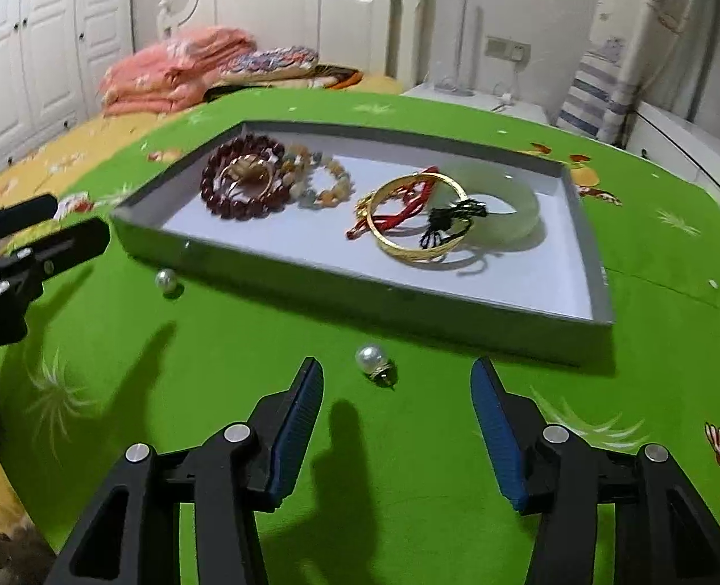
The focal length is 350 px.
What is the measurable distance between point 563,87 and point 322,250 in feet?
4.44

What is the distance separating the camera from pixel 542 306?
0.16 m

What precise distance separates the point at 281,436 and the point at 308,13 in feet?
5.35

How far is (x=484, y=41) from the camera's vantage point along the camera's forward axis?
1011mm

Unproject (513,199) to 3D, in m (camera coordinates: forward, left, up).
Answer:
(0.223, -0.107, 0.065)

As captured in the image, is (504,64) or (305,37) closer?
(504,64)

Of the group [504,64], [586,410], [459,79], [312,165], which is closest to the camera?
[586,410]

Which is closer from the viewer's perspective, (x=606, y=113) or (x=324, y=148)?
(x=324, y=148)

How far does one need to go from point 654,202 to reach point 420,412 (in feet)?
1.10

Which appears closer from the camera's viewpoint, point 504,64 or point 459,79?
point 504,64

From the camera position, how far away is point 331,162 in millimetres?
260

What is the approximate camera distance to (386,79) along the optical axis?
120.2 centimetres

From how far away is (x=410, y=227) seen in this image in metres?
0.21

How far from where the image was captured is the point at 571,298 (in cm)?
16.5

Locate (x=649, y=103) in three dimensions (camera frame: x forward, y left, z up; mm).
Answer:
(555, -714, 478)

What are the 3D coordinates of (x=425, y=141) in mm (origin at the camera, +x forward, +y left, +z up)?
(255, -49, 119)

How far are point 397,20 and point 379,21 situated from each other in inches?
2.97

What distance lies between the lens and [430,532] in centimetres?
9.7

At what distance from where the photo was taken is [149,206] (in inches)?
8.49

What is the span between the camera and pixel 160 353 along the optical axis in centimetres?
15.1

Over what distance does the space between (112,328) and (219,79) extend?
1.31 m

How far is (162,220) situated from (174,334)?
0.364 ft

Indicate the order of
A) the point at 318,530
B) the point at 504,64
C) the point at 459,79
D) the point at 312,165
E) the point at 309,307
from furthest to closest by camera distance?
the point at 459,79 > the point at 504,64 > the point at 312,165 > the point at 309,307 > the point at 318,530
